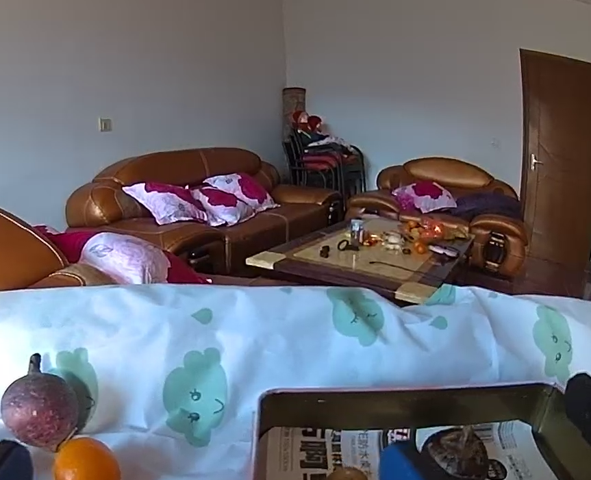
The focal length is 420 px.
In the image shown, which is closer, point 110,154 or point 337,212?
point 110,154

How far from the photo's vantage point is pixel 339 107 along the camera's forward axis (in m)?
4.475

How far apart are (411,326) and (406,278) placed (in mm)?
1337

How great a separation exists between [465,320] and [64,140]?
105.52 inches

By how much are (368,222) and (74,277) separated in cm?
181.9

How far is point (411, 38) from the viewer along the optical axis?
4008mm

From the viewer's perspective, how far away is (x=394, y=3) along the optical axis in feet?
13.057

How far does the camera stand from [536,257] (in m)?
3.960

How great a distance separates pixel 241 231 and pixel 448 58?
3.061 m

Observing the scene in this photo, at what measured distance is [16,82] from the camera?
78.28 inches

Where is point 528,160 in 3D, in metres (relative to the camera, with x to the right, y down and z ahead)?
(2.408, -0.910, 3.790)

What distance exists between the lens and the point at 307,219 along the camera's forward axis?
3197 millimetres

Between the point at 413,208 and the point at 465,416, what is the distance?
3.351 m

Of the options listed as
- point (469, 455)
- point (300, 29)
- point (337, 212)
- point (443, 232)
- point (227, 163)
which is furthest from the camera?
point (300, 29)

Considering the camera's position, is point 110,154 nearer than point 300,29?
Yes

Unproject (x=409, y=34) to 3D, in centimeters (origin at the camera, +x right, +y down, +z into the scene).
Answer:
(129.7, -221.4, 400.7)

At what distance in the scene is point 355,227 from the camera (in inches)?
78.27

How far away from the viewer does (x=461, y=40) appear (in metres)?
3.800

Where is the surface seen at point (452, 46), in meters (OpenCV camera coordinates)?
(1.707, -2.052, 3.854)

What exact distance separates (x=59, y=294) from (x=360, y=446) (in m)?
0.250

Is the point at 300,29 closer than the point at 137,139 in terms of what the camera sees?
No

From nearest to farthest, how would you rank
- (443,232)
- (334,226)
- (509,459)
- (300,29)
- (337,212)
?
(509,459), (443,232), (334,226), (337,212), (300,29)

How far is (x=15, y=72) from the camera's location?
1.976 metres
